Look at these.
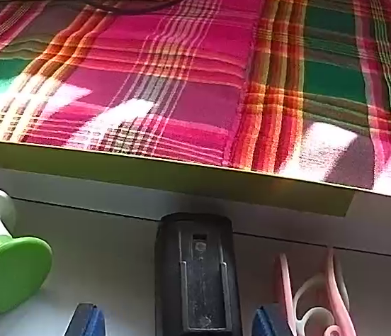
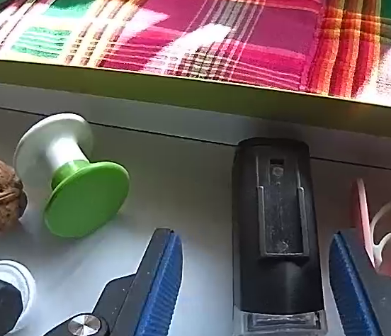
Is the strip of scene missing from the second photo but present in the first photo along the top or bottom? top
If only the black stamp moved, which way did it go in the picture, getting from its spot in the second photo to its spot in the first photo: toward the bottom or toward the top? toward the bottom
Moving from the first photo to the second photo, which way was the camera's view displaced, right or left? left
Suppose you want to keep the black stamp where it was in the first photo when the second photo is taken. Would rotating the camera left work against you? yes
